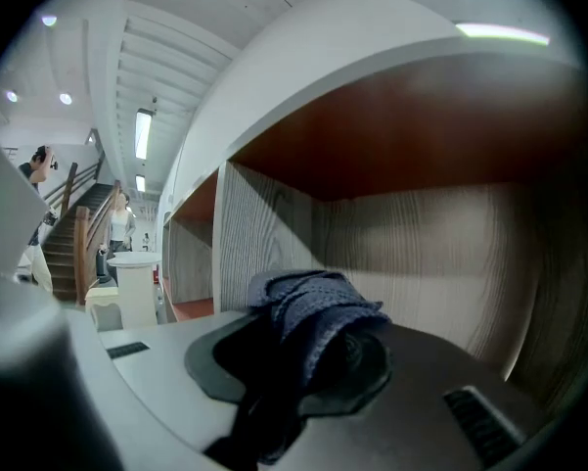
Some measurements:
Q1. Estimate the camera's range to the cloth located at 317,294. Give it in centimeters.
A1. 9.4 centimeters.

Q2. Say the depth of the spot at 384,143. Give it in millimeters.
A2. 66 millimeters.

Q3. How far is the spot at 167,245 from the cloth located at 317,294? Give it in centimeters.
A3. 65.4 centimeters.

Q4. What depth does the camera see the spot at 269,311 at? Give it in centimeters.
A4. 9.0 centimeters.

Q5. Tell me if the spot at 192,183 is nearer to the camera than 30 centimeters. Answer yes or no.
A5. No.

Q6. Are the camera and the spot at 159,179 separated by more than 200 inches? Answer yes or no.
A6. No.

